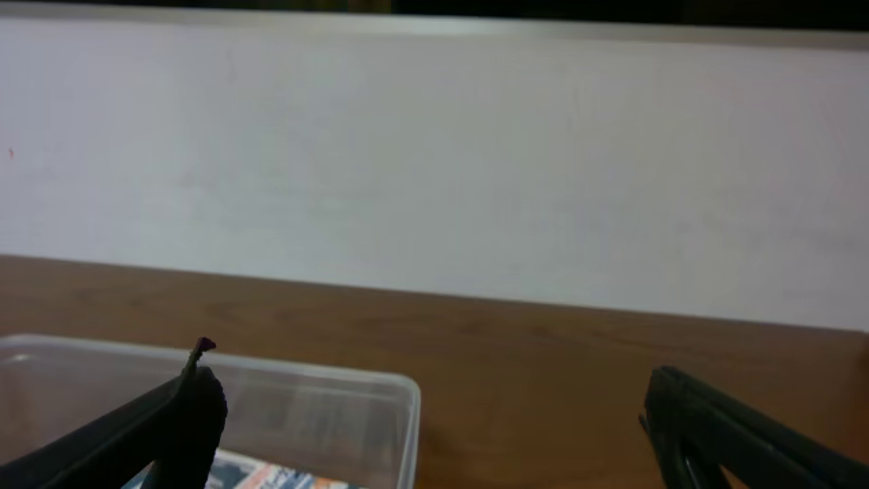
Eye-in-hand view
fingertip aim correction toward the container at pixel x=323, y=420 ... left: 8 cm and down: 17 cm
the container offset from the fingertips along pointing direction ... 16 cm
